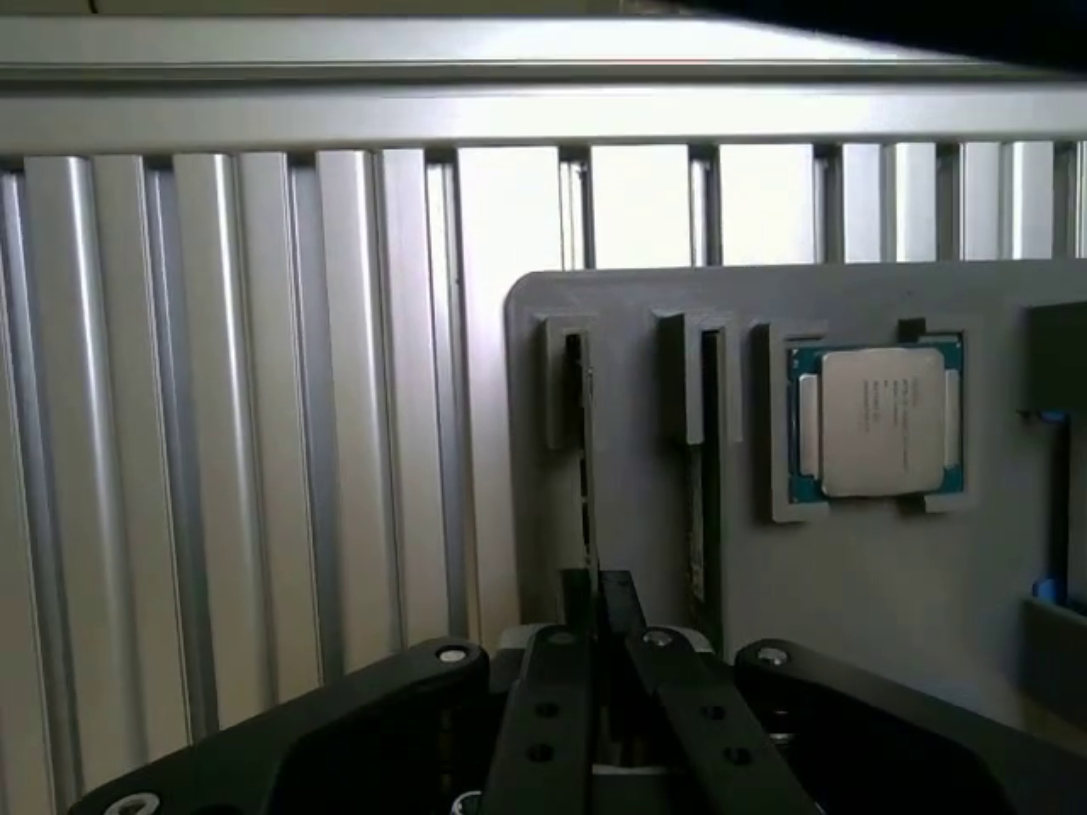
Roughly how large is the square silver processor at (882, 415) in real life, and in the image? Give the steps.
True span ≈ 4.2 cm
Edge pixels: (882, 348), (882, 494)
Span in the image = 494 - 348 = 146 px
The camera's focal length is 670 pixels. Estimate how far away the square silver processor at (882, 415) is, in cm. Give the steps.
Depth = focal length × true span / span in the image = 670 × 4.2 / 146 = 19.3 cm
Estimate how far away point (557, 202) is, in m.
0.202
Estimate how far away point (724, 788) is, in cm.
7.0
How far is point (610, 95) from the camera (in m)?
0.202
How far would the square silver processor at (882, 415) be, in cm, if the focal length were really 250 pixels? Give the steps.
Depth = focal length × true span / span in the image = 250 × 4.2 / 146 = 7.2 cm
